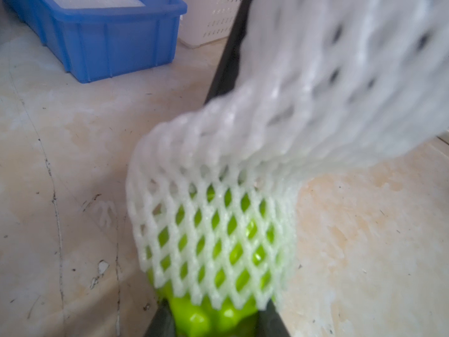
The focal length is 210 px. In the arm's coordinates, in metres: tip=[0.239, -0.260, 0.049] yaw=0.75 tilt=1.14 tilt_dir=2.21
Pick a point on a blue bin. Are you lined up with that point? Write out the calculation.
Blue bin: at (104, 42)
Where the gripper would land if lowered vertically: (196, 322)
Error right in the picture: about -0.104 m
Error up in the picture: about 0.198 m
Picture right, in the arm's axes = (cos(yaw), sin(yaw)) = (cos(0.75), sin(0.75)) = (0.732, 0.682)
Picture up, in the arm's axes = (-sin(yaw), cos(yaw)) = (-0.682, 0.732)
Move = error right * picture right + error up * picture up = -0.104 * (0.732, 0.682) + 0.198 * (-0.682, 0.732) = (-0.211, 0.074) m
New position = tip + move = (0.239, -0.260) + (-0.211, 0.074) = (0.028, -0.186) m
Distance to move = sqrt((-0.211)^2 + 0.074^2) = 0.224 m
Lined up (within 0.02 m)? 0.224 >= 0.02, so no
